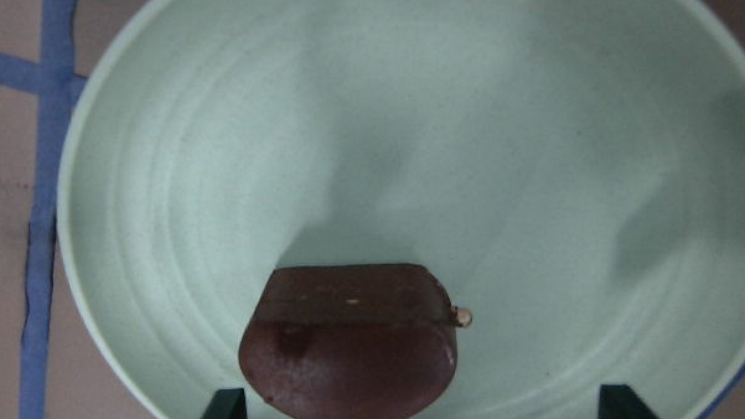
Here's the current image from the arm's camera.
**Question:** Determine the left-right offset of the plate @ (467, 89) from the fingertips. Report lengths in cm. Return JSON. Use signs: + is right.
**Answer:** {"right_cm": 1.4}

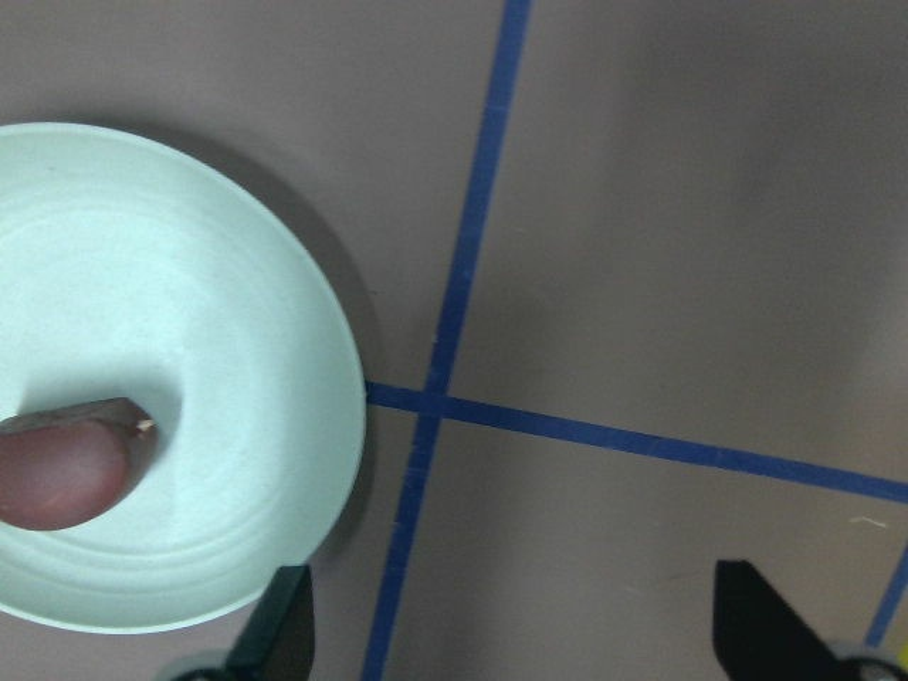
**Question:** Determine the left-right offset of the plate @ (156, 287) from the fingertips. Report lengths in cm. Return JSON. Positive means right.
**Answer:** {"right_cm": -12.9}

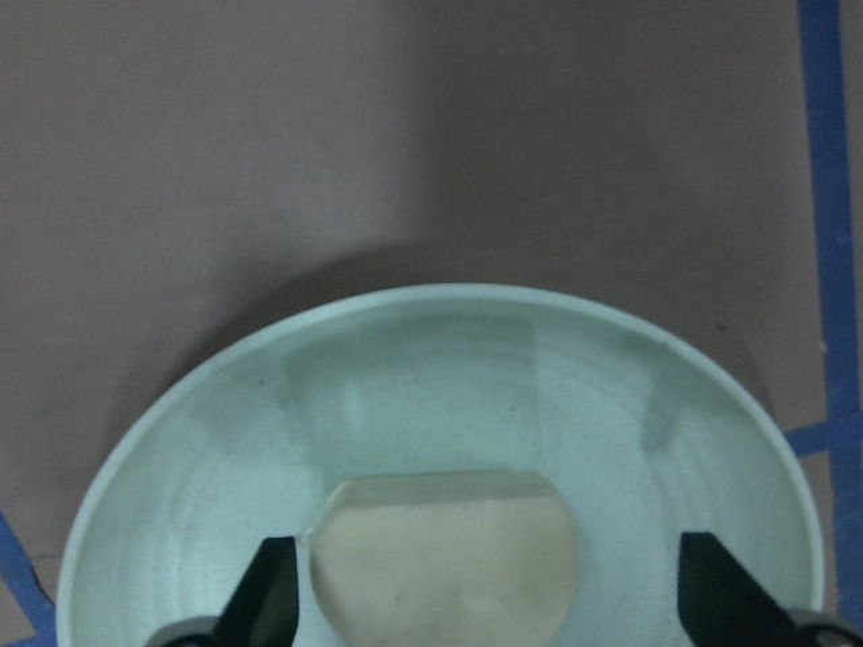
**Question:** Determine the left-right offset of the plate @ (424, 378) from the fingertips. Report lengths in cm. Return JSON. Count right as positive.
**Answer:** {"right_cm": -1.5}

